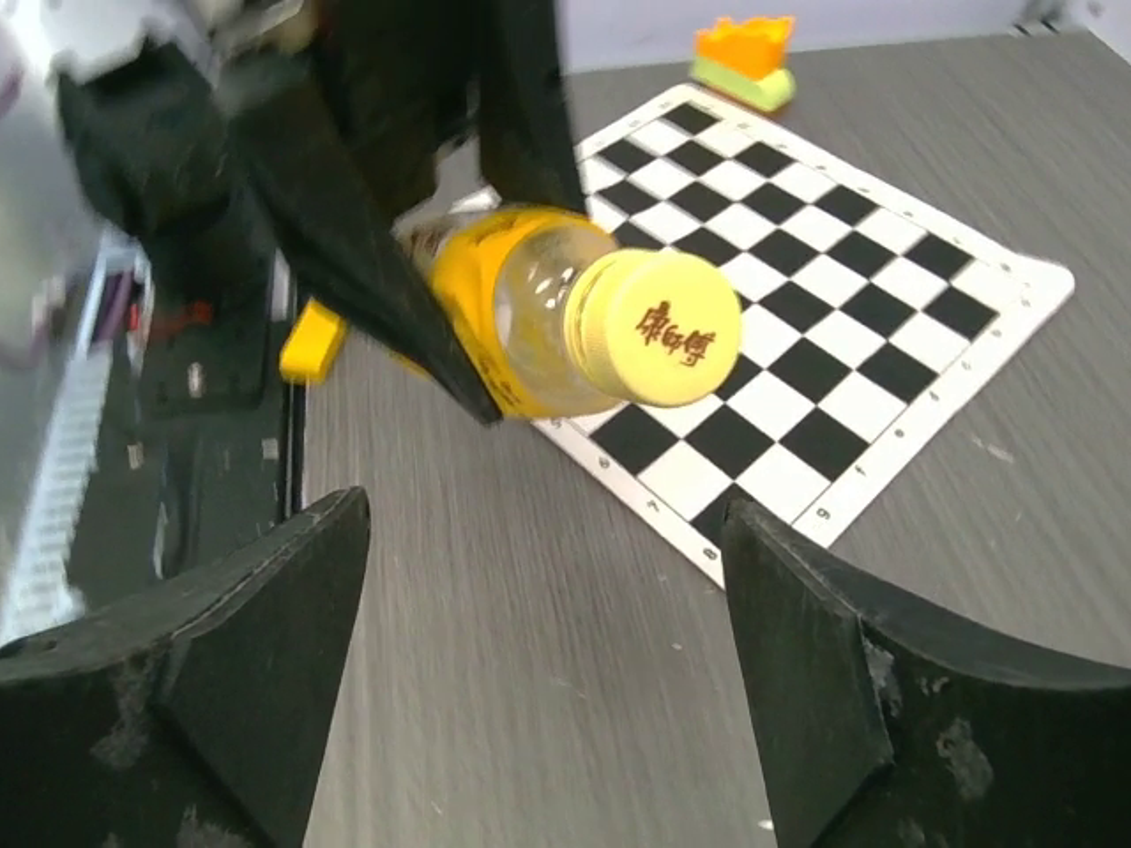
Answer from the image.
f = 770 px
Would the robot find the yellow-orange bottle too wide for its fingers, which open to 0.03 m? Yes.
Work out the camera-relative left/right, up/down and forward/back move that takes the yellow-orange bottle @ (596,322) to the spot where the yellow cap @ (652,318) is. 0.011 m right, 0.000 m up, 0.003 m back.
